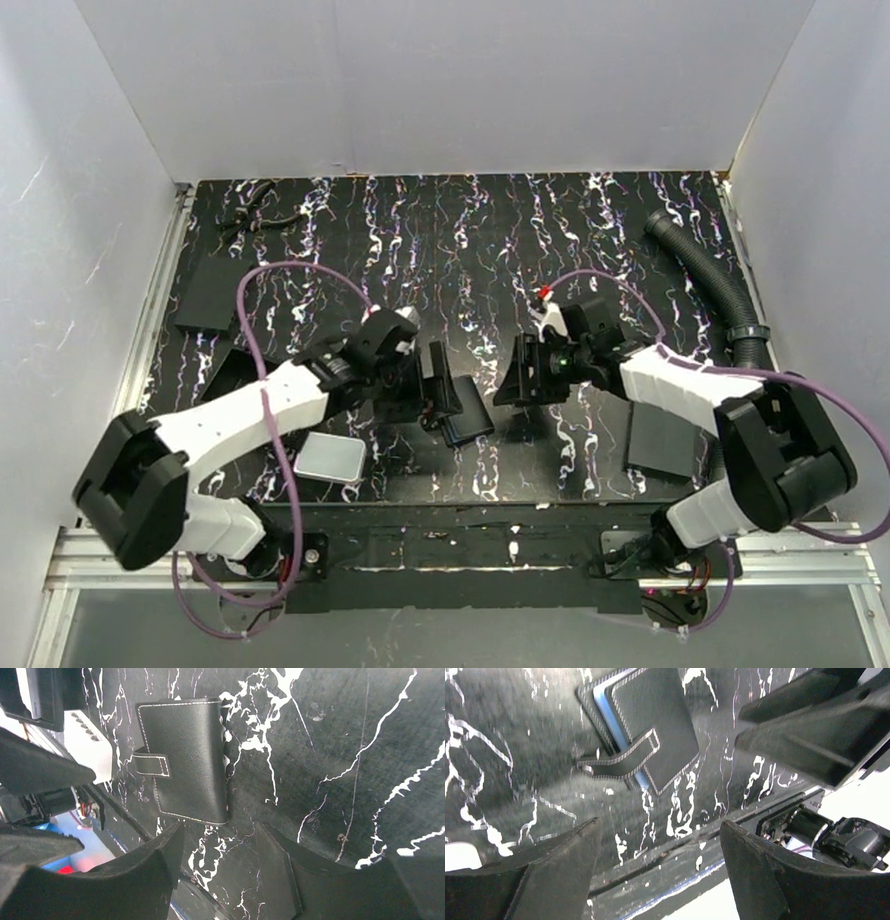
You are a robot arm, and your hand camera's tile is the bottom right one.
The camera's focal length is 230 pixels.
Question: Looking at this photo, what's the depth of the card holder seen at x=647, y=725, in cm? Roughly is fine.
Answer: 18 centimeters.

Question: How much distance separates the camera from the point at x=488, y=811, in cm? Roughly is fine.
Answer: That's 17 centimeters.

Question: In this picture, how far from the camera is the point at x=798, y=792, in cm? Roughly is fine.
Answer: That's 42 centimeters.

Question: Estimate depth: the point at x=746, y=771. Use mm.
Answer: I'd estimate 311 millimeters.

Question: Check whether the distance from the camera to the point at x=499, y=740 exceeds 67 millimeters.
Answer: Yep

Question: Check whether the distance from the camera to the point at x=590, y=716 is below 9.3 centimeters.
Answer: Nope

